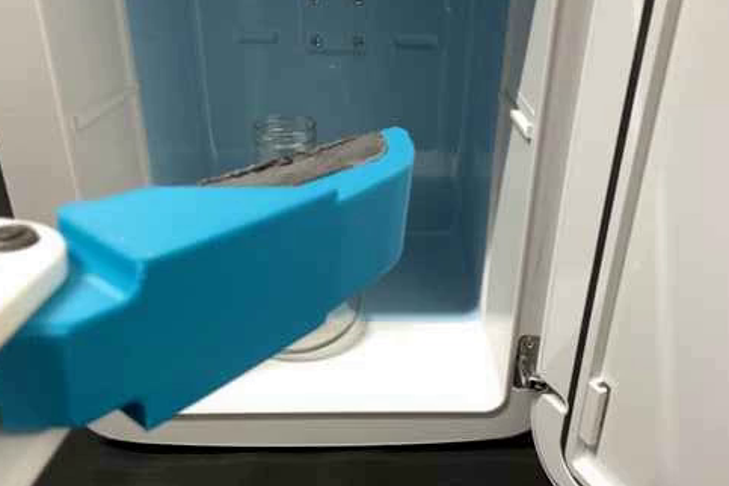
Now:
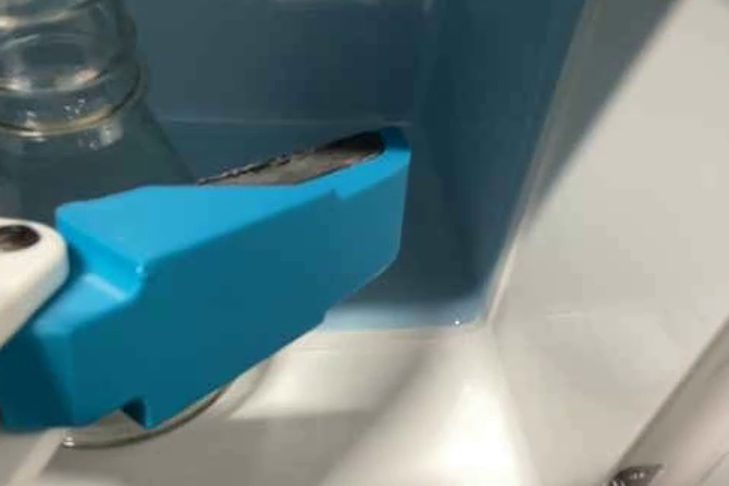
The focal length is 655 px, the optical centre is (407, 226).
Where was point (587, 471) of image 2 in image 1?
[510, 353]
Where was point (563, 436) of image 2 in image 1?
[505, 342]
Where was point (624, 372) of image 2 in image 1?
[515, 288]
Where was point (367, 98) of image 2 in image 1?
[428, 219]
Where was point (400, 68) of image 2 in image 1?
[447, 201]
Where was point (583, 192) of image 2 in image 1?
[504, 222]
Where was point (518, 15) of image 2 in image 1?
[487, 158]
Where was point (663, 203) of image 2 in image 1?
[517, 210]
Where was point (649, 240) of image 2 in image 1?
[516, 227]
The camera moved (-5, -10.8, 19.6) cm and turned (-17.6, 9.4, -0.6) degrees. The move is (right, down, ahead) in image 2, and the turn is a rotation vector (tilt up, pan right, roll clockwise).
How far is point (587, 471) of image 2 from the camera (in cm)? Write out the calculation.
Same point in image 1: (510, 353)
Lens distortion: small
Corrected for the turn = (510, 353) rotated by (17.6, -9.4, 0.6) degrees = (400, 150)
Disparity in y = 150 - 471 = -321 px
Pixels from centre = 150 - 226 = -76 px
Depth = (focal length * move down - pixels from centre * move ahead) / disparity = (655 * (-10.8) - (-76) * 19.6) / (-321) = (-7074 - (-1489.6)) / (-321) = -5584.4 / (-321) = 17.4 cm
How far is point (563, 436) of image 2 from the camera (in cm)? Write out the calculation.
Same point in image 1: (505, 342)
Lens distortion: small
Corrected for the turn = (505, 342) rotated by (17.6, -9.4, 0.6) degrees = (396, 139)
Disparity in y = 139 - 436 = -297 px
Pixels from centre = 139 - 226 = -87 px
Depth = (focal length * move down - pixels from centre * move ahead) / disparity = (655 * (-10.8) - (-87) * 19.6) / (-297) = (-7074 - (-1705.2)) / (-297) = -5368.8 / (-297) = 18.1 cm
